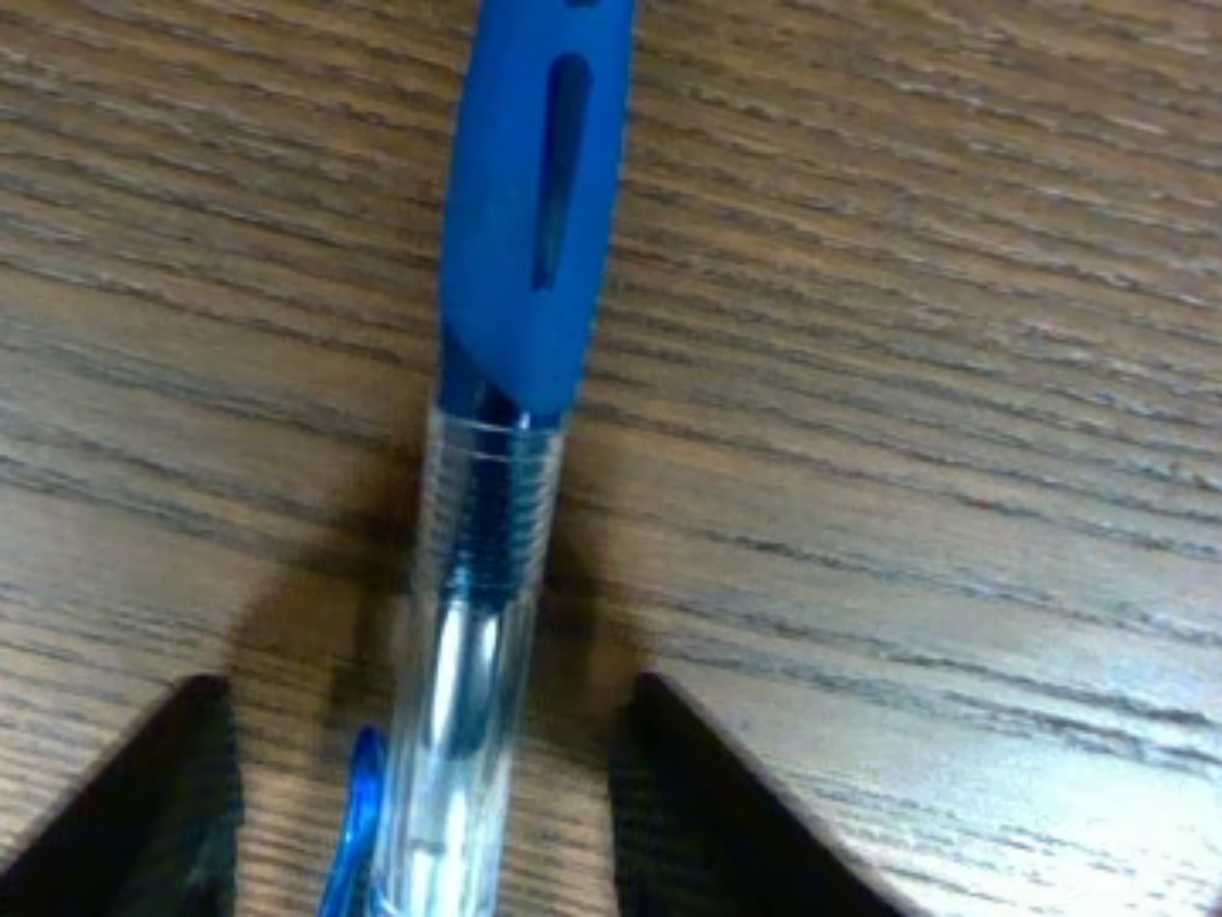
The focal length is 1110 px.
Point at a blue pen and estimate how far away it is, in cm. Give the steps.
Position in the image: (538, 137)
Edge pixels: (441, 331), (582, 354)
Size in pixels = √((582 - 441)² + (354 - 331)²) = 143 px
Physical size ≈ 1.0 cm
Depth = focal length × physical size / size in pixels = 1110 × 1.0 / 143 = 7.8 cm
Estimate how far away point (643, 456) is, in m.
0.090
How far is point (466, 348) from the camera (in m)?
0.079
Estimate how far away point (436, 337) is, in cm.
8.8
